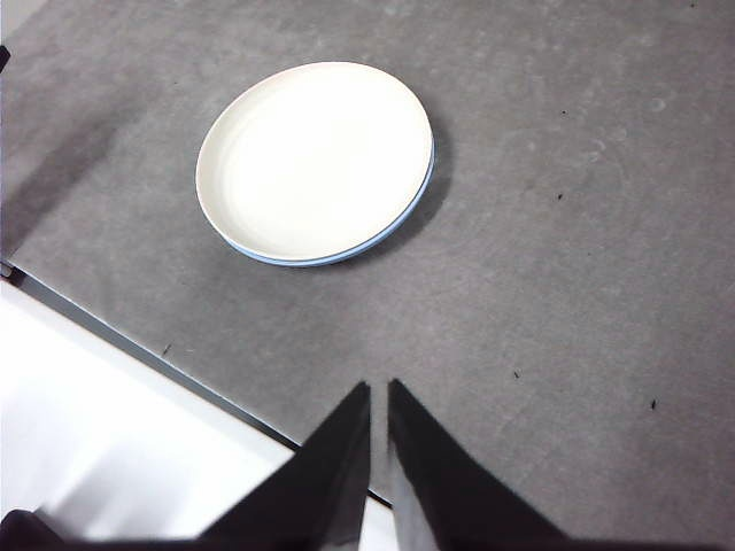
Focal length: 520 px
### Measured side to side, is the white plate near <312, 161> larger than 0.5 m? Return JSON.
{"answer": false}

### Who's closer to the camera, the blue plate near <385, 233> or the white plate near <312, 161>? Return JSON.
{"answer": "blue plate"}

